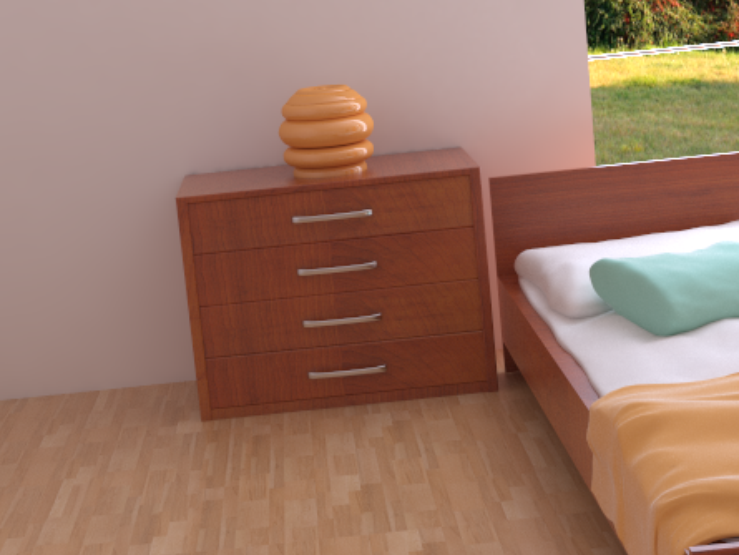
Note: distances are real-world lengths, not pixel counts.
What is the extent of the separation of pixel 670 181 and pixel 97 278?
168 centimetres

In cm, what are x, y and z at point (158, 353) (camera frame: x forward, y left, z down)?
(440, 63, 22)

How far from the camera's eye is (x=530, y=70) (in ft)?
14.1

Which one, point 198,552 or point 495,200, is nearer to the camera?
point 198,552

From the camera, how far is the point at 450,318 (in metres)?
4.01

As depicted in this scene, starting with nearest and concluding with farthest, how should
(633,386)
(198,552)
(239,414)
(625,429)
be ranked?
(625,429)
(633,386)
(198,552)
(239,414)

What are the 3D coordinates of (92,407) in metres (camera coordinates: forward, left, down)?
(4.25, 0.80, 0.37)

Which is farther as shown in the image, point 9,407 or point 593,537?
point 9,407

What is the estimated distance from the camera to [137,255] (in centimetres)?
433

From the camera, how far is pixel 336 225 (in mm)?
3937

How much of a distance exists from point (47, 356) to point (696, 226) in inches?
75.8

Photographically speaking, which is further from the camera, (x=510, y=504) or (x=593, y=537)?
(x=510, y=504)

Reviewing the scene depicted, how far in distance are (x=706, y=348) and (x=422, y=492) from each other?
2.33ft

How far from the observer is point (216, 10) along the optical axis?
4.20 m

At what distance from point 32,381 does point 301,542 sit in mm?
1534

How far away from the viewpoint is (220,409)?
4.03m

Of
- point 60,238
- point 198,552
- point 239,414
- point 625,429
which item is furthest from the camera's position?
point 60,238

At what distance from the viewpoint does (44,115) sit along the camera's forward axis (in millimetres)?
4229

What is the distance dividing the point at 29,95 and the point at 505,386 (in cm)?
159

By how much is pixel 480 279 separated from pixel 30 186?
4.43 ft

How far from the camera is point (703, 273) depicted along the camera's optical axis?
3.39 meters

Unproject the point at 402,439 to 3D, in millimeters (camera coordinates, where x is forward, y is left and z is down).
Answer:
(3741, -82, 404)

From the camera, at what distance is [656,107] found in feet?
21.2
